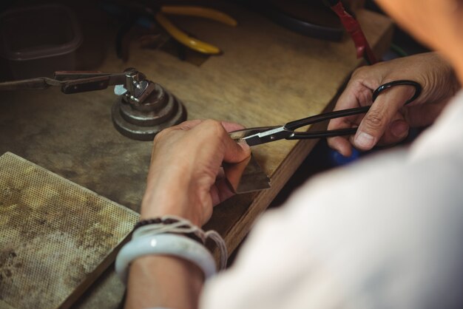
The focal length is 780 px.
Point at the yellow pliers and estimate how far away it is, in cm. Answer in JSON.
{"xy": [191, 12], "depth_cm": 93.7}
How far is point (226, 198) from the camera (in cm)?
71.9
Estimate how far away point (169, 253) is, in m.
0.610
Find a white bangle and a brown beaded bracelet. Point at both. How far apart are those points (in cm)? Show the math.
White bangle: pixel (165, 249), depth ~ 60.7 cm
Brown beaded bracelet: pixel (166, 222), depth ~ 62.2 cm
Offset in the image plane ~ 2.0 cm
Depth offset = 62.2 - 60.7 = 1.5 cm
Total distance = sqrt(offset in the image plane**2 + depth offset**2) = sqrt(2.0**2 + 1.5**2) = 2.5 cm
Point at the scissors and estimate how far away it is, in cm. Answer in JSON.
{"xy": [300, 123], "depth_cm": 74.3}
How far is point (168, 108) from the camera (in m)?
0.790
